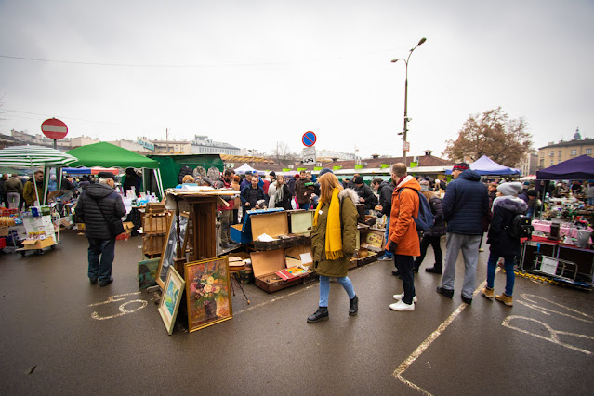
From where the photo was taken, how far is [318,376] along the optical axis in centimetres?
240

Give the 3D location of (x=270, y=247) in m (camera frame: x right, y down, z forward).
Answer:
(-0.48, 0.91, 4.48)

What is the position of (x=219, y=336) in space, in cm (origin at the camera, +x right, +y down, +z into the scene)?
(-94, 168, 299)

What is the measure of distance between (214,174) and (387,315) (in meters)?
11.8

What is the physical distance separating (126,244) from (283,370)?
21.5ft

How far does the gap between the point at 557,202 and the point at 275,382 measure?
13.8 meters

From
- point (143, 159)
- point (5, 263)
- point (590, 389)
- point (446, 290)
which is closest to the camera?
point (590, 389)

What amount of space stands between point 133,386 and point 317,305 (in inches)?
94.3

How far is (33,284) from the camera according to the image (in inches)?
171

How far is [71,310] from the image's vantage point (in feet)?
11.6

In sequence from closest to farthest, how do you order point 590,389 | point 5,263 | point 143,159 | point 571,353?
point 590,389 → point 571,353 → point 5,263 → point 143,159

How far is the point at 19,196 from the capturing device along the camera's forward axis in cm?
849

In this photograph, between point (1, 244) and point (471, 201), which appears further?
point (1, 244)

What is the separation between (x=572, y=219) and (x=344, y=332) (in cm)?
869

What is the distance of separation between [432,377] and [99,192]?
17.6 ft

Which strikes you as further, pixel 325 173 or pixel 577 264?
pixel 577 264

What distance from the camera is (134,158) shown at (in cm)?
924

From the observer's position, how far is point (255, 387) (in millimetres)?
2266

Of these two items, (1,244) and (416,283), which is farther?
(1,244)

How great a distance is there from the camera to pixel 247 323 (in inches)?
128

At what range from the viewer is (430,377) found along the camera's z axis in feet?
7.89

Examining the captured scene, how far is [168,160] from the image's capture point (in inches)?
490

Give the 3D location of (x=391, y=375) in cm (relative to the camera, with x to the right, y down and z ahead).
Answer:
(94, 176, 243)
